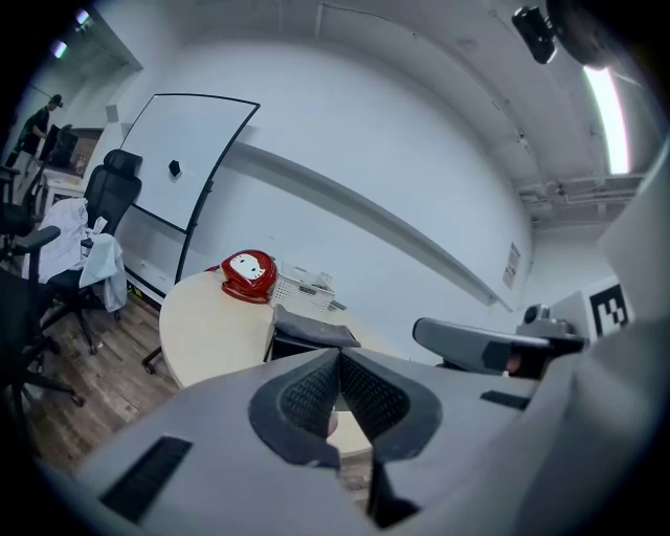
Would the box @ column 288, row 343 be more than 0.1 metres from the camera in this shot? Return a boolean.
true
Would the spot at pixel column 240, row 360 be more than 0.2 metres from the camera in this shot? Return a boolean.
true
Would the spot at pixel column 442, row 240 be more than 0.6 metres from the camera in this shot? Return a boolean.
true
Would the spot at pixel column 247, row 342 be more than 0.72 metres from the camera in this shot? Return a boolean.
false
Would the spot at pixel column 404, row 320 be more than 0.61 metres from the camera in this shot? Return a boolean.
true
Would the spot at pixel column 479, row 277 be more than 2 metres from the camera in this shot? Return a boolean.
false
